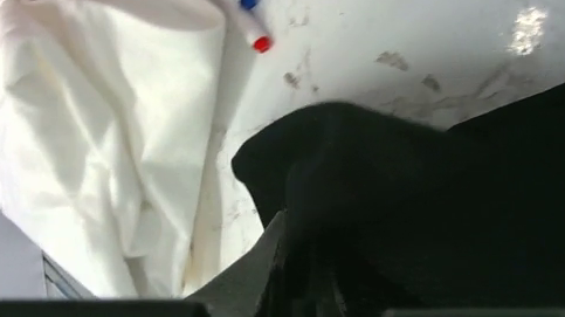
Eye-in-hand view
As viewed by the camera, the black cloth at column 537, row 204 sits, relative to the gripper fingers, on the right.
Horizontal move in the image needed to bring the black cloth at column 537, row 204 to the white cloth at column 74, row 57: left.
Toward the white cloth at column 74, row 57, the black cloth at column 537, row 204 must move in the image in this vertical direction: up.
